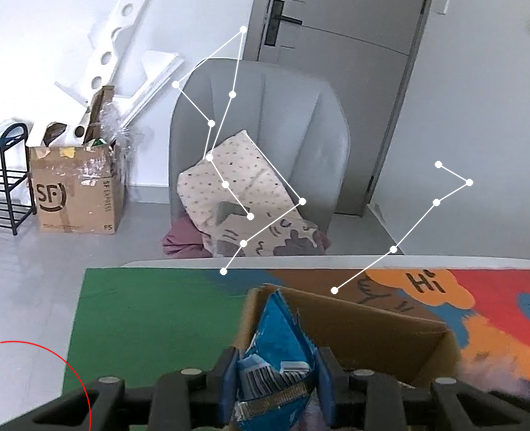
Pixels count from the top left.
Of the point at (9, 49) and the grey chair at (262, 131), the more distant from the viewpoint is the point at (9, 49).
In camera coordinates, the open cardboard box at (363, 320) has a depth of 26 centimeters.
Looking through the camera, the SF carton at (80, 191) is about 153 centimeters away.
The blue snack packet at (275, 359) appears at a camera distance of 14 centimeters.
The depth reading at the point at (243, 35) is 165 centimeters.
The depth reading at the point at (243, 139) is 97 centimeters.
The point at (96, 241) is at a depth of 161 centimeters.
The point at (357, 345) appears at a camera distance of 27 centimeters.
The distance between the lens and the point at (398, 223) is 191 centimeters.
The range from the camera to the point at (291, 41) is 170 centimeters.
